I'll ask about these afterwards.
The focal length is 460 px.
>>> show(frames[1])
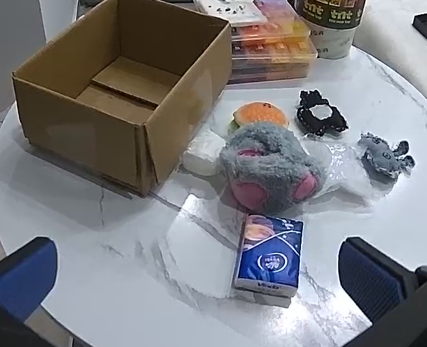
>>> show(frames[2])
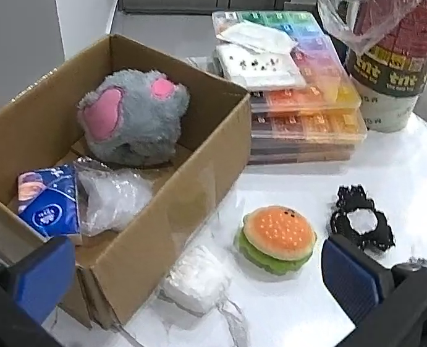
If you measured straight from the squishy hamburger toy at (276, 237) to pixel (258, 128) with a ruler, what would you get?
That's roughly 11 cm.
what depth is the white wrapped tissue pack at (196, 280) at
Depth: 33 cm.
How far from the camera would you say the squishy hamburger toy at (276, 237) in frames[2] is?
36 cm or so.
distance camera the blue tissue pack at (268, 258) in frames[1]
The camera is 39 cm from the blue tissue pack at (268, 258) in frames[1].
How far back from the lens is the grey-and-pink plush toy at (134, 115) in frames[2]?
Estimated at 36 cm.
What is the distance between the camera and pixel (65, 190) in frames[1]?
About 45 cm.
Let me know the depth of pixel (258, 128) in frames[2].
43 cm.
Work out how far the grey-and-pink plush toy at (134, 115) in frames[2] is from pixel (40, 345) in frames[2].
Approximately 31 cm.
